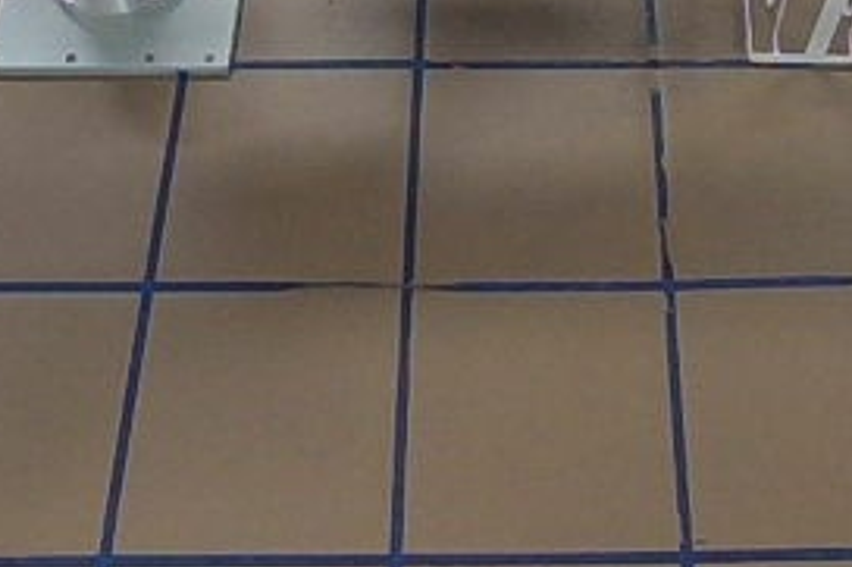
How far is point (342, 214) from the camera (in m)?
1.093
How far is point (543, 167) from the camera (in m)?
1.120
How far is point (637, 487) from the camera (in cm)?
96.8
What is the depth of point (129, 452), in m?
0.984
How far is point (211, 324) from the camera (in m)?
1.044
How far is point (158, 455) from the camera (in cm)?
98.3
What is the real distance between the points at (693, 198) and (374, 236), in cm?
30.4
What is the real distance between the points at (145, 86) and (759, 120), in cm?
61.7
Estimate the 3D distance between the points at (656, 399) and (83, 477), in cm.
49.2
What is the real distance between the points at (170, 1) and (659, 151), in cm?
52.6
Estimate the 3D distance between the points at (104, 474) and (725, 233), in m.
0.585
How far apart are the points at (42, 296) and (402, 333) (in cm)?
33.4
